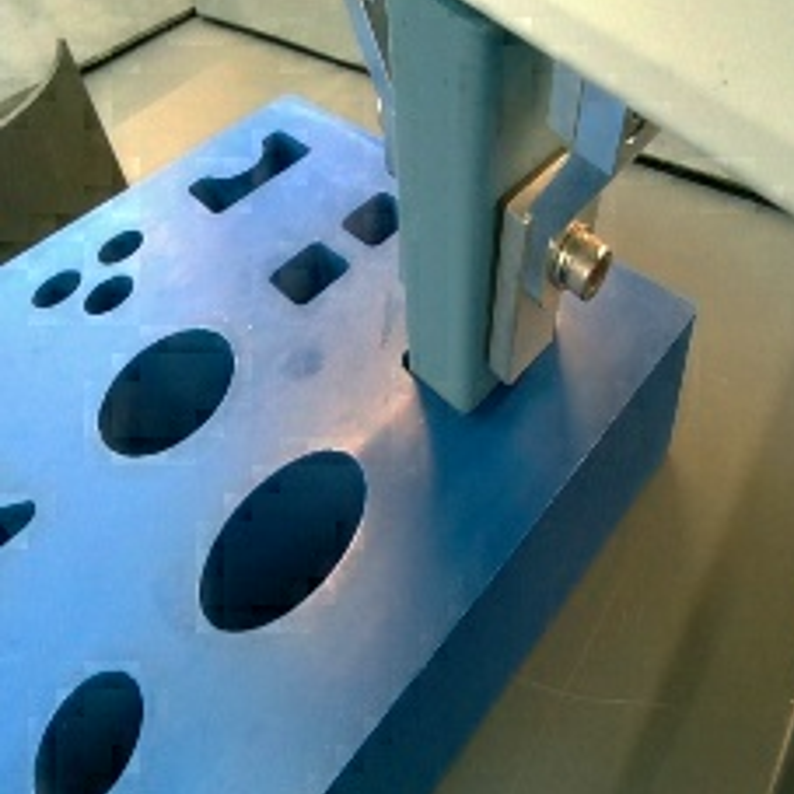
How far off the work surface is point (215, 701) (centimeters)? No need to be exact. about 4cm
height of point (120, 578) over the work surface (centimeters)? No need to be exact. about 5cm
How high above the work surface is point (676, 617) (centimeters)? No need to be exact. about 0cm
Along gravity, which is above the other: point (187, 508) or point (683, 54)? point (683, 54)
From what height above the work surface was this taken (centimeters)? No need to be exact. about 16cm
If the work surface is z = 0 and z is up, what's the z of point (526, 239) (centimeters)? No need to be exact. about 9cm
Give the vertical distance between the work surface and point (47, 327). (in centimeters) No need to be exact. about 5cm
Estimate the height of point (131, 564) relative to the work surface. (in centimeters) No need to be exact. about 5cm
